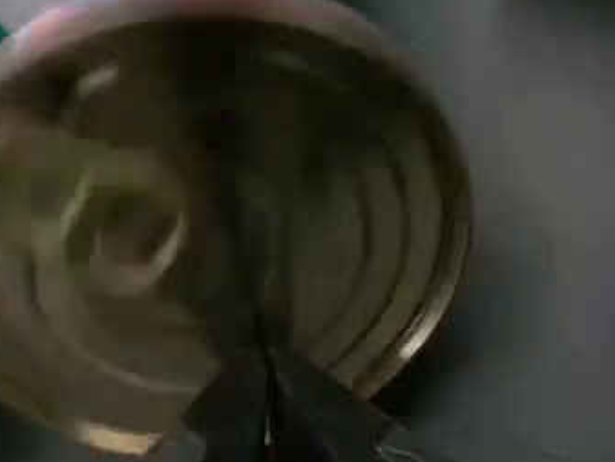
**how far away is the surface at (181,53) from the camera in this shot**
8.5 centimeters.

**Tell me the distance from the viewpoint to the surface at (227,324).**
10.5 centimeters, roughly.

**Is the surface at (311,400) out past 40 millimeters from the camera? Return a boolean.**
True

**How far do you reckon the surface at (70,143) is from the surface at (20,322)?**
3.5 centimeters

